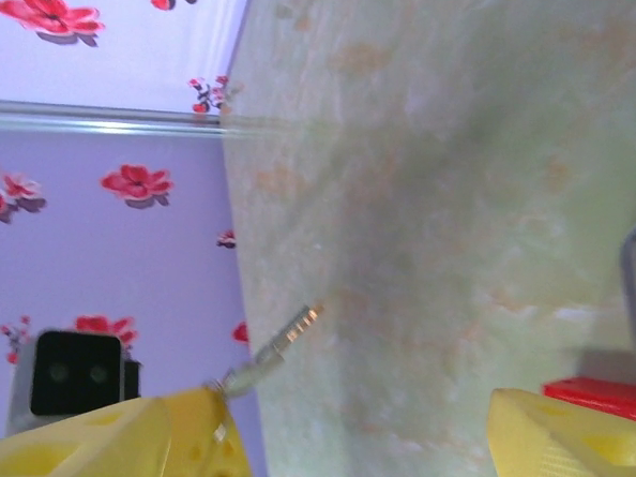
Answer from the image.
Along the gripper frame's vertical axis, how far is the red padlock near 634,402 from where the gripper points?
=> down by 0.027 metres
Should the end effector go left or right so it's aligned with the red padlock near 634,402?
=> right
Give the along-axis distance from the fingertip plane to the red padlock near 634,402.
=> 0.030 metres
